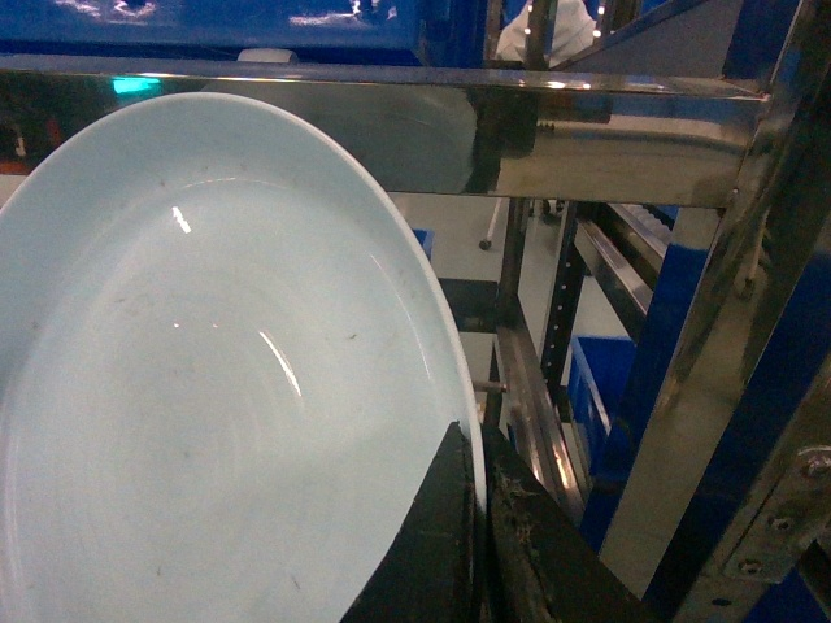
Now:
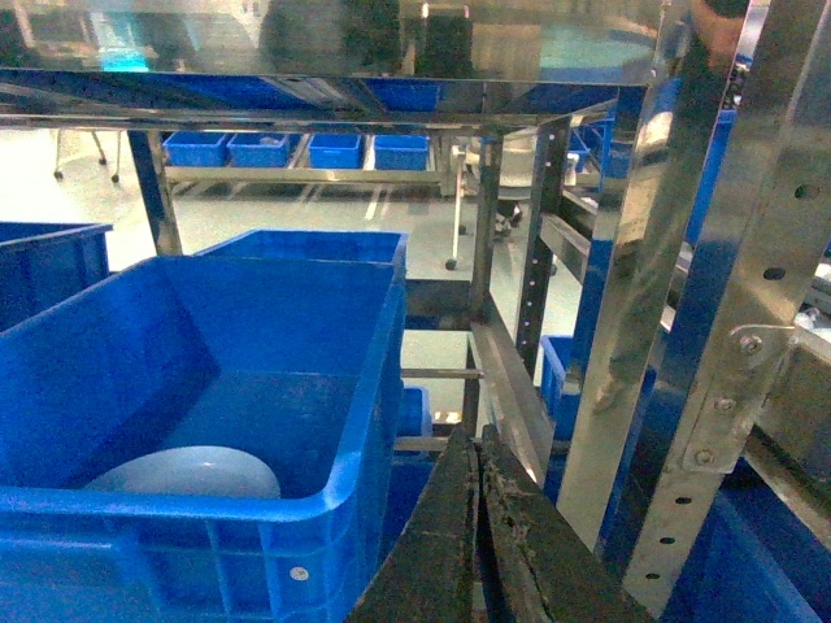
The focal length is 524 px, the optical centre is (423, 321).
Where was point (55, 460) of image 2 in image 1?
hidden
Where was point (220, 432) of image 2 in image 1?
hidden
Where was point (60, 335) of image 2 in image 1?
hidden
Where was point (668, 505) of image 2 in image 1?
[703, 604]
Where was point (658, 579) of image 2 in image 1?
out of view
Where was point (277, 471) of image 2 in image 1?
hidden
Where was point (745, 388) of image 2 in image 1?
[808, 508]
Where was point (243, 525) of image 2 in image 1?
out of view
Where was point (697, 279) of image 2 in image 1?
[761, 386]
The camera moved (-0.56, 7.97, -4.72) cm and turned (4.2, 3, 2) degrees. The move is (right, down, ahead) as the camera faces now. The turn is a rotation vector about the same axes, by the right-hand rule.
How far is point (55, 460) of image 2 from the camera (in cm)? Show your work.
Match in image 1: hidden, so can't triangulate
Depth ≈ 49.3 cm
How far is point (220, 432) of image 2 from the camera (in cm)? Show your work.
Match in image 1: hidden, so can't triangulate
Depth ≈ 59.5 cm
